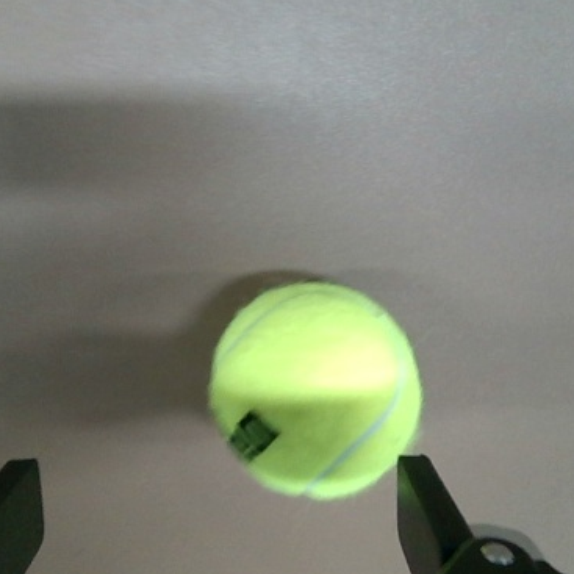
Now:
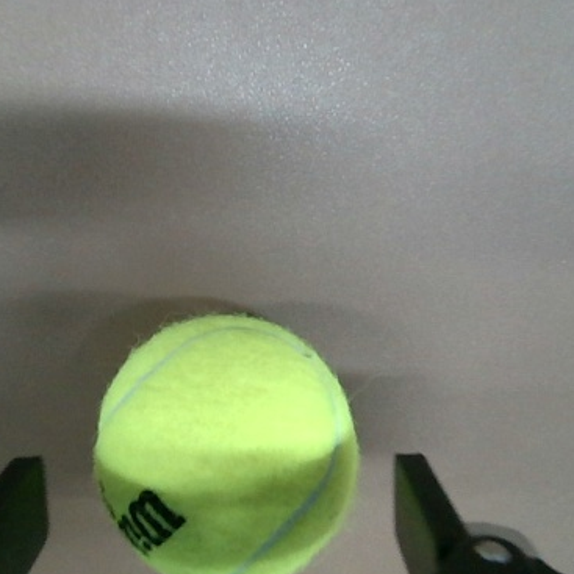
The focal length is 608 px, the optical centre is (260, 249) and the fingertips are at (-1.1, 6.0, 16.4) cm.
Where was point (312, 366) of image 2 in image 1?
[381, 322]
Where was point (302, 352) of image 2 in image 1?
[373, 311]
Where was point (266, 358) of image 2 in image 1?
[343, 314]
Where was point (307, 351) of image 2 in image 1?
[376, 309]
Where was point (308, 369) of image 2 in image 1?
[378, 324]
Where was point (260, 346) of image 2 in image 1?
[338, 306]
